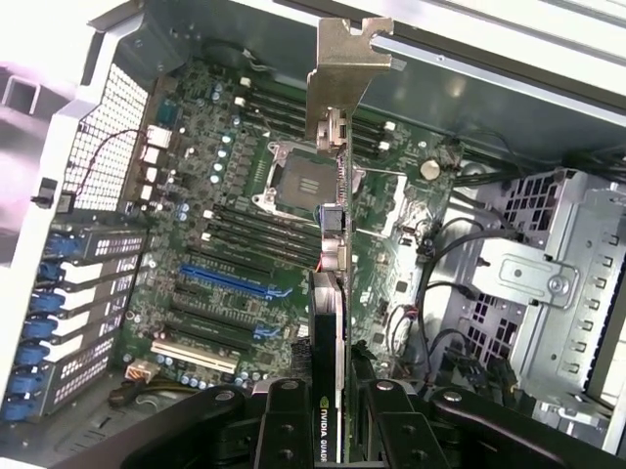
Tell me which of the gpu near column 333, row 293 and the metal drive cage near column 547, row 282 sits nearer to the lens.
The gpu
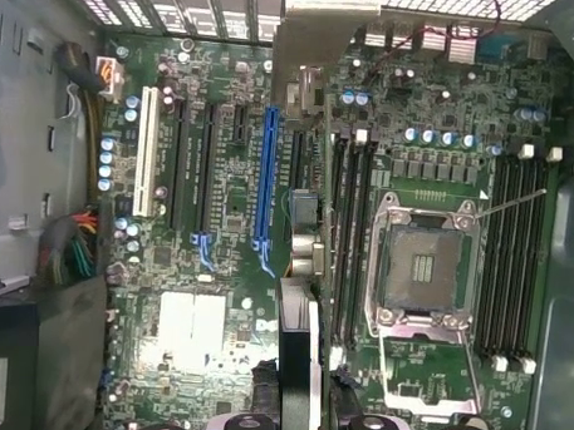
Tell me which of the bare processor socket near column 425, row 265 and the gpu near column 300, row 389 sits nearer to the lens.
The gpu
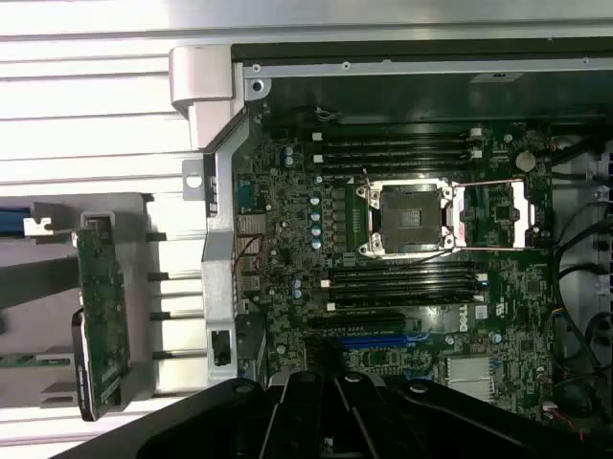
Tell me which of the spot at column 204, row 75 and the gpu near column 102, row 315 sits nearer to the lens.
The spot at column 204, row 75
